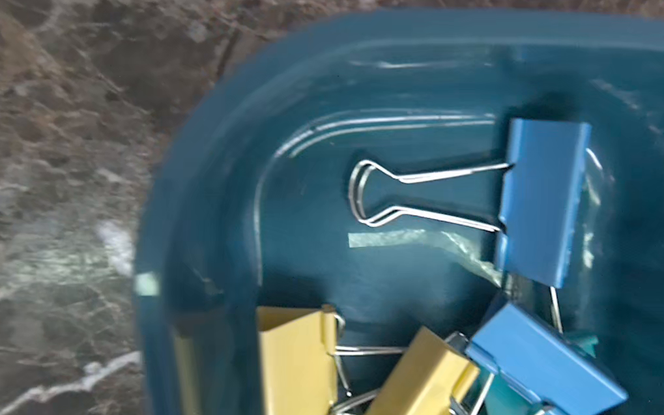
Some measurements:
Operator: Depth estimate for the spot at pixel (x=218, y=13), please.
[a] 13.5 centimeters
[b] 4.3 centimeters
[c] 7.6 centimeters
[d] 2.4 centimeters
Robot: [a] 13.5 centimeters
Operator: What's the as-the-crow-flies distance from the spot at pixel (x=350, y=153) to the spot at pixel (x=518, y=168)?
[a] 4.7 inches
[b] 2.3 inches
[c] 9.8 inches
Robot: [b] 2.3 inches
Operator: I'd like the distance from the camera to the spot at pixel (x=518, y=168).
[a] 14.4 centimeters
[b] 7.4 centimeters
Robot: [a] 14.4 centimeters
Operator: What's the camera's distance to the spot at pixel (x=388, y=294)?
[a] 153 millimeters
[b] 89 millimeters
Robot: [a] 153 millimeters
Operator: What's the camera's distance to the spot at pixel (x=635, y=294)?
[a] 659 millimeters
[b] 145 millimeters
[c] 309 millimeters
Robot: [b] 145 millimeters
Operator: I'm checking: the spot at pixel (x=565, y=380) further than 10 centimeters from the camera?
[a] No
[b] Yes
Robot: [b] Yes
